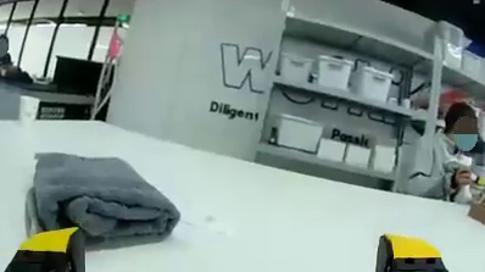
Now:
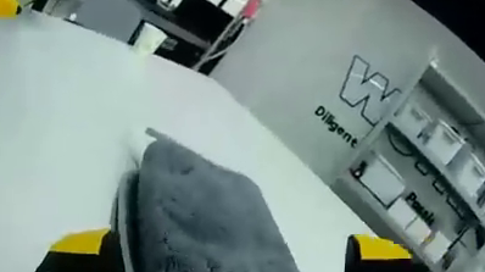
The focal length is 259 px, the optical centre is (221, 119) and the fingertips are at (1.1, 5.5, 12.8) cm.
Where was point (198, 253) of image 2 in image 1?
[61, 188]
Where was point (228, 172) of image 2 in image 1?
[94, 158]
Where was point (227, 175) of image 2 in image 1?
[92, 159]
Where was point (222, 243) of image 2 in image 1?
[81, 184]
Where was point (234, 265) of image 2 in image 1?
[88, 190]
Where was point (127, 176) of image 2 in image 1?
[28, 192]
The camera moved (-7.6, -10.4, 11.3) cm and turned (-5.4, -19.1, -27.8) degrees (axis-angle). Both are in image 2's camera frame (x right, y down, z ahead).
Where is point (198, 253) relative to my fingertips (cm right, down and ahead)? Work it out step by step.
Same point in image 1: (61, 188)
Lens distortion: too large to triangulate
Depth ≈ 15.3 cm
Right of the camera ≈ -1.6 cm
Down from the camera ≈ 8.8 cm
Offset = (right, down, depth) - fingertips = (-1.6, 8.8, 15.3) - (1.1, 5.5, 12.8) = (-2.7, 3.3, 2.5) cm
Between the fingers? no
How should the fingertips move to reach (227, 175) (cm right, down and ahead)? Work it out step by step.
Same point in image 1: (92, 159)
Lens distortion: noticeable, but triangulation still works here
With the camera's turn undone = (92, 159) rotated by (5.4, 19.1, 27.8) degrees = (187, 94)
Parallax in y = 94 - 175 = -81 px
Pixels from centre = 94 - 119 = -25 px
Depth = (focal length * move down - pixels from centre * move ahead) / parallax = (259 * (-10.4) - (-25) * 11.3) / (-81) = (-2693.6 - (-282.5)) / (-81) = -2411.1 / (-81) = 29.8 cm
Right of the camera = (x - centre x) * depth / focal length = (227 - 221) * 29.8 / 259 = 0.7 cm
Down from the camera = (y - centre y) * depth / focal length = (175 - 119) * 29.8 / 259 = 6.4 cm
Offset = (right, down, depth) - fingertips = (0.7, 6.4, 29.8) - (1.1, 5.5, 12.8) = (-0.4, 0.9, 17.0) cm
Between the fingers? no
